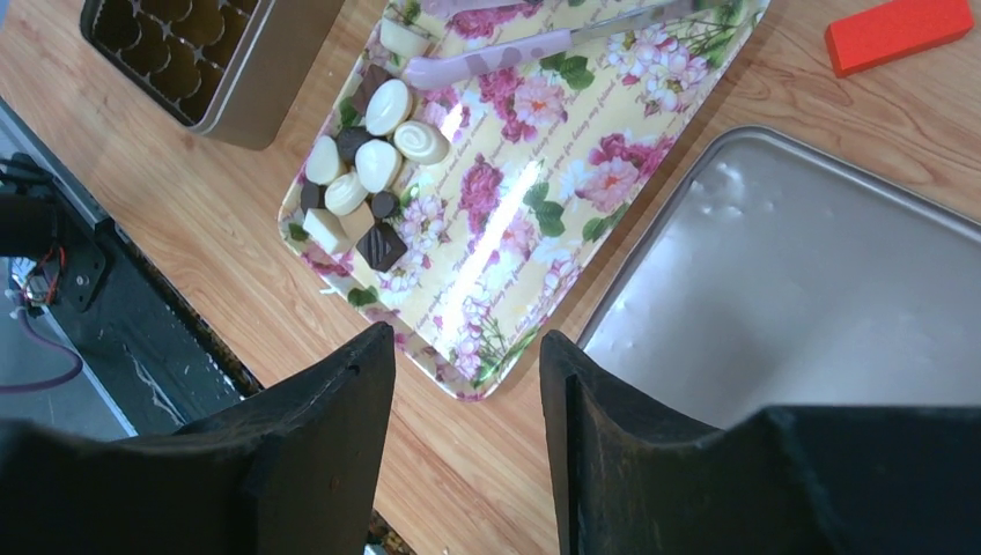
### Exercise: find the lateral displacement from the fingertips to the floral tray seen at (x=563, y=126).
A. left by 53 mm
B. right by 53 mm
B.

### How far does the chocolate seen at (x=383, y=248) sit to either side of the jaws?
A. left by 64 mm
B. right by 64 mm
A.

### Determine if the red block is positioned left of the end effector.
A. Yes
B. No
B.

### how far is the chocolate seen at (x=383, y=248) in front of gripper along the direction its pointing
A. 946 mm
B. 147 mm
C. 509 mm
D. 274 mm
B.

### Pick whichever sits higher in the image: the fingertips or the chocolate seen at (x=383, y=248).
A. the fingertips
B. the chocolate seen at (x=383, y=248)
B.

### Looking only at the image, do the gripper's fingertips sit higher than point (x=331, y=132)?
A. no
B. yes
A.

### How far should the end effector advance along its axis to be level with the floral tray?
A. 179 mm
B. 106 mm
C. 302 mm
A.

